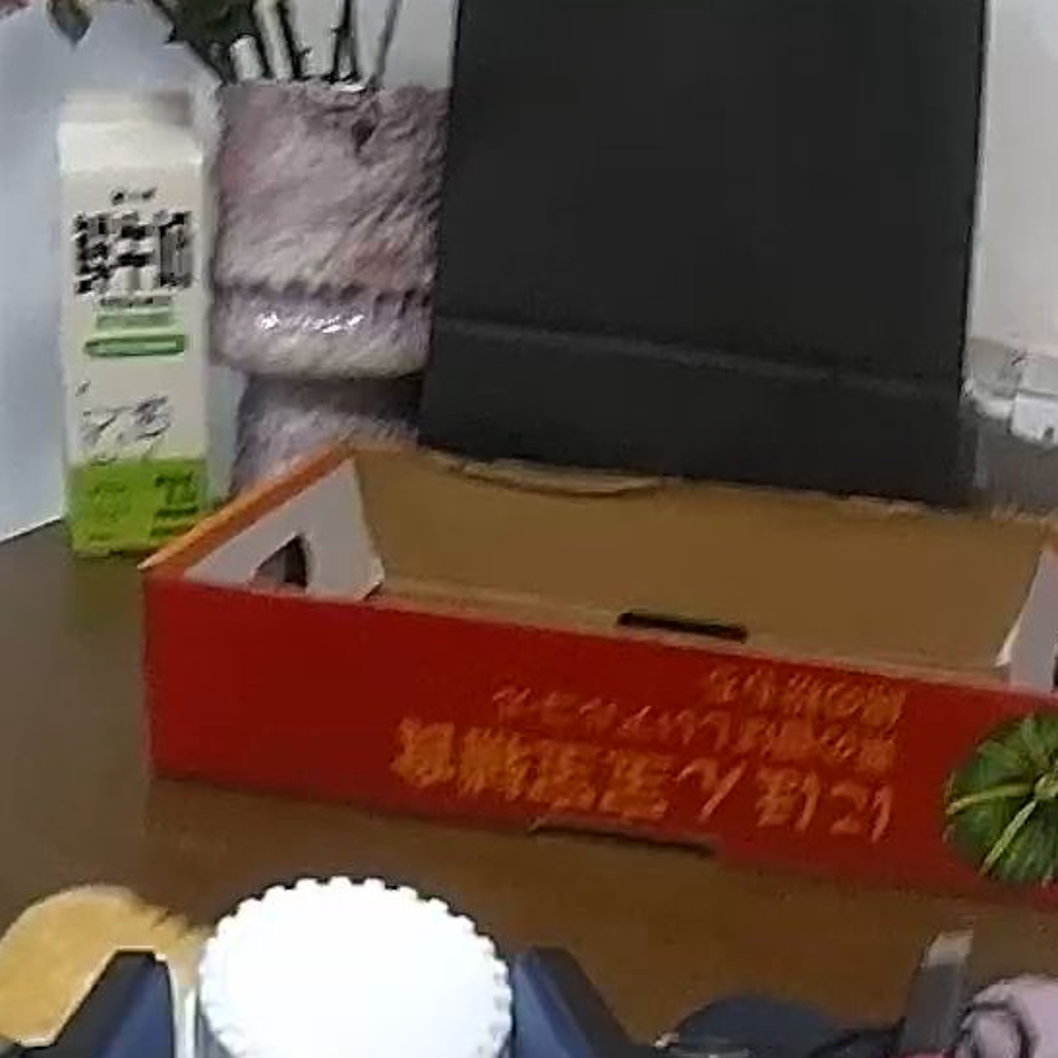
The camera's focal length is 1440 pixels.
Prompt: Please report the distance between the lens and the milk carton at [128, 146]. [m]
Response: 0.687 m

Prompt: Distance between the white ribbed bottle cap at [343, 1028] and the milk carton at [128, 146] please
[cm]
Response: 63.4 cm

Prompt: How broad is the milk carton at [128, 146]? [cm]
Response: 7.2 cm

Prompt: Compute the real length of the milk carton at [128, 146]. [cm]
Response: 24.0 cm

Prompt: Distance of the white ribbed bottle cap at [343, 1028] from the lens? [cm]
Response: 13.2 cm

